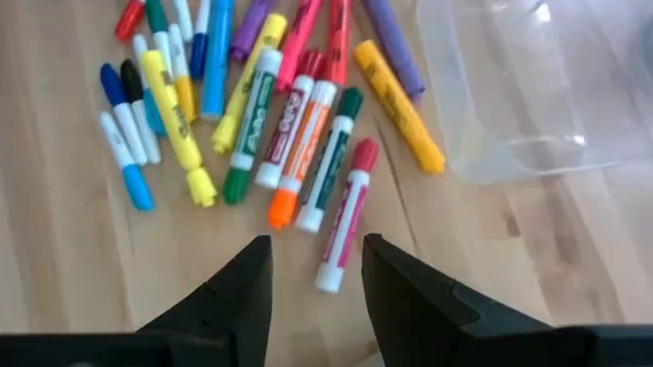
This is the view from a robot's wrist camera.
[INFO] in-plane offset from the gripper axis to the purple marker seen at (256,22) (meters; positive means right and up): (-0.037, +0.077)
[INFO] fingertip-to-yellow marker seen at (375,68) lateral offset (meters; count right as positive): +0.060
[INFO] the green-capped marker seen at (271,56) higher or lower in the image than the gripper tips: higher
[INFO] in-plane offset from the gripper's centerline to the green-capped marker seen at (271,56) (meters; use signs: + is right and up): (-0.024, +0.051)
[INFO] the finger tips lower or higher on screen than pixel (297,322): higher
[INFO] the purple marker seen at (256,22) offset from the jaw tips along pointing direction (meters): 0.237
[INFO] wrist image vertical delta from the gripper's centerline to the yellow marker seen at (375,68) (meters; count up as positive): +0.042
